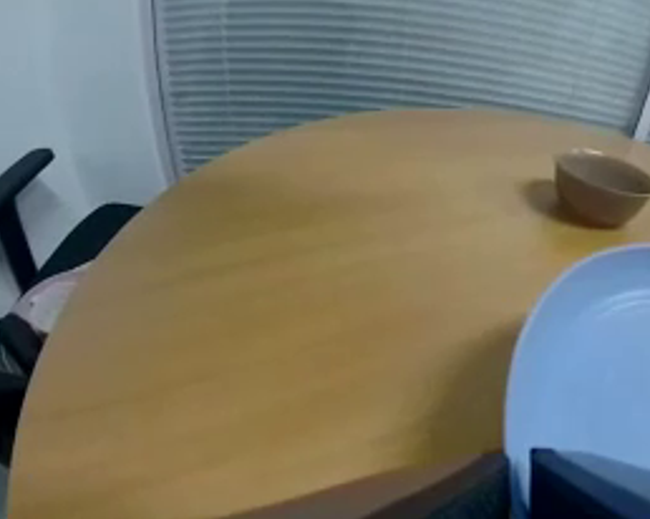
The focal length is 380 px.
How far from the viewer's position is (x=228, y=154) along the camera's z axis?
1.549 feet

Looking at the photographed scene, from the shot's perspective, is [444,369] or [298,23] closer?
[444,369]

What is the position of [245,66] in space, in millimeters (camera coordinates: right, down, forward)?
(-184, -387, 802)

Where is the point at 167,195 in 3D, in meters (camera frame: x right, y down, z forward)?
(-0.154, -0.061, 0.398)

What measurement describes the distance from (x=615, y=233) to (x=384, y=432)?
292 mm

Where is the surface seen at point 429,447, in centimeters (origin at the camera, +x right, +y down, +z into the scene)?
(4.2, 8.6, 16.0)

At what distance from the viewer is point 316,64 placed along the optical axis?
2.494 ft

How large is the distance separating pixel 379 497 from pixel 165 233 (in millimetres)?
305

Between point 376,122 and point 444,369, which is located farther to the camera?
point 376,122

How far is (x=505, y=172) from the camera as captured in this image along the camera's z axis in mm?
403

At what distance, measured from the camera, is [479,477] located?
81mm

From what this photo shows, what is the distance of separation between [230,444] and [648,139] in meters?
0.917

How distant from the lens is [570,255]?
0.262m

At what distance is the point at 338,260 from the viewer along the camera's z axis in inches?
11.24

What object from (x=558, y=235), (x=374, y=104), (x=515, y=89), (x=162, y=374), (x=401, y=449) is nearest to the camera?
(x=401, y=449)

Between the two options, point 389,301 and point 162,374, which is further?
point 389,301

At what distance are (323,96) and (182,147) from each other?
0.368 metres

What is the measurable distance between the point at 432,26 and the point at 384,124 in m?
0.283

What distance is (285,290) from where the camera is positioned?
0.864 ft

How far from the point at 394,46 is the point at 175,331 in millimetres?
671

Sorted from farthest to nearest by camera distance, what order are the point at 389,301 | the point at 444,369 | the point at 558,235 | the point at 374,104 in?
the point at 374,104 → the point at 558,235 → the point at 389,301 → the point at 444,369

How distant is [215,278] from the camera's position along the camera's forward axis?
283 millimetres

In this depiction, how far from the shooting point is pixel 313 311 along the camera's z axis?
9.64 inches
